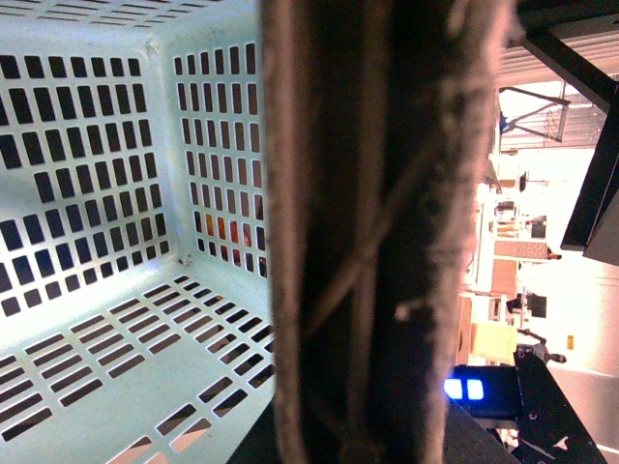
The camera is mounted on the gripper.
Q1. Let me know the depth of the spot at (48, 168). (Unit: cm)
A1. 26.0 cm

Q2. Which one's further back, the spot at (182, 369) or the spot at (134, 215)?
A2. the spot at (134, 215)

Q3. Does the camera see the spot at (614, 224) from a shorter distance than the spot at (81, 134)?
A3. no

Q4. How far from the camera would you say the spot at (230, 397) is? (Unit: cm)
A4. 23.9 cm

Q5. How far away does the spot at (25, 303) sit from the point where this was shot? (Unit: cm)
A5. 27.1 cm

Q6. Judging from the image, how far is the spot at (230, 397) from the spot at (182, 369)? (Unit: cm)
A6. 4.3 cm

